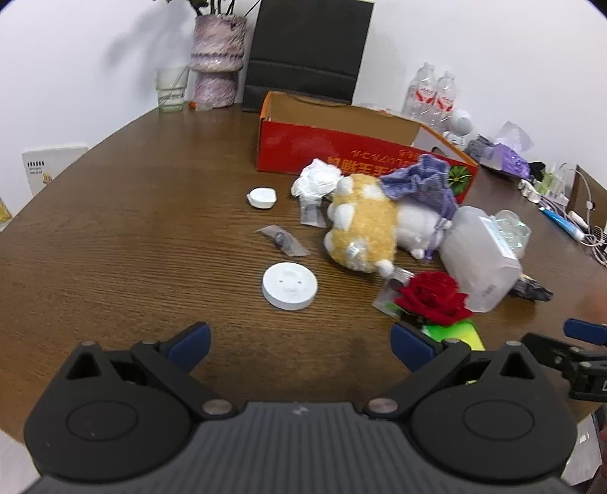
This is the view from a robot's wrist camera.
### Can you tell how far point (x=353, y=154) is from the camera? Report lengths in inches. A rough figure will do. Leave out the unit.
14

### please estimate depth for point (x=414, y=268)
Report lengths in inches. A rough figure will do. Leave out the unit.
10

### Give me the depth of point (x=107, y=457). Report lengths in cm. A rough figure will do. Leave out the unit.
3

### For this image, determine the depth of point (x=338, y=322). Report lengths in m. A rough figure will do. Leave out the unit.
0.20

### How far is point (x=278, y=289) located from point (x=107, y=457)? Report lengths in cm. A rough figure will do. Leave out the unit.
17

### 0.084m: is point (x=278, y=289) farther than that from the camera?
yes

